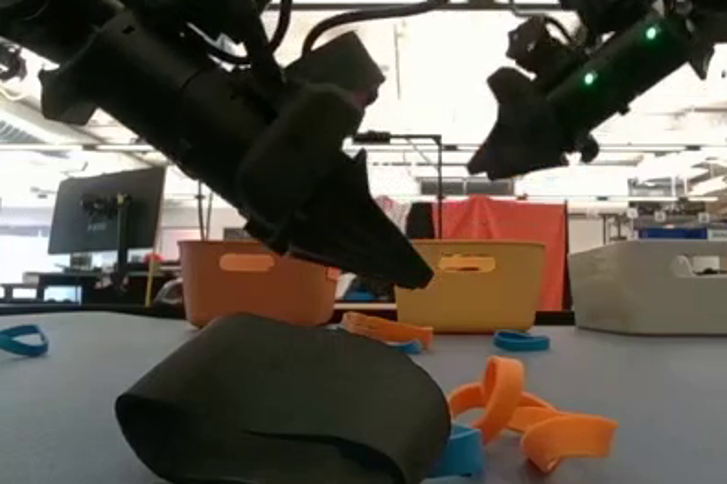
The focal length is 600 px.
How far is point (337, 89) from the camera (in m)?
0.245
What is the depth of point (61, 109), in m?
0.303
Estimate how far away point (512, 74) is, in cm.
46.8
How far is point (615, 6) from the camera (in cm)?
50.4
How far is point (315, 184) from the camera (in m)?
0.281
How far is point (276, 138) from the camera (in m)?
0.235
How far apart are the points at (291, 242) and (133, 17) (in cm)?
13.9
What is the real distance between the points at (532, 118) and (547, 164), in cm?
12.6
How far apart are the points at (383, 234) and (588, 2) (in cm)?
32.7
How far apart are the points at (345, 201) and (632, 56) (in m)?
0.306
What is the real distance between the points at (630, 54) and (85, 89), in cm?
39.4
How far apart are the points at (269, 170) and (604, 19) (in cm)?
39.1
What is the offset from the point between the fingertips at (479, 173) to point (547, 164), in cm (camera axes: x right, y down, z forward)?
6.5, -0.8, -0.6
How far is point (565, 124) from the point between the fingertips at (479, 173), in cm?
10.1
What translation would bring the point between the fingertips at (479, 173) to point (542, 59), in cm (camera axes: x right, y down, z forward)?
4.8, -9.4, -6.0
